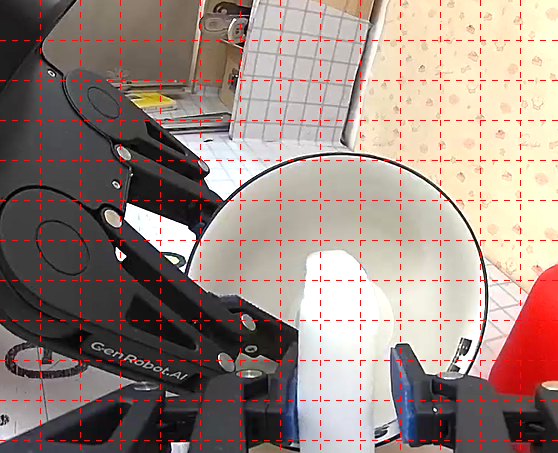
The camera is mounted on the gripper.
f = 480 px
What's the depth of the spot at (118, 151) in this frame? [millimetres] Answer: about 173 millimeters
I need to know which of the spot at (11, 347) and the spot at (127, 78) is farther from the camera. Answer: the spot at (127, 78)
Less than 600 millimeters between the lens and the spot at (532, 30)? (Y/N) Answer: Y
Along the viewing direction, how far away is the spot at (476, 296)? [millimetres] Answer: about 158 millimeters
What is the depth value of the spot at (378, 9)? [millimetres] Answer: about 472 millimeters
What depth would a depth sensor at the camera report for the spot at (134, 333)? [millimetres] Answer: about 125 millimeters
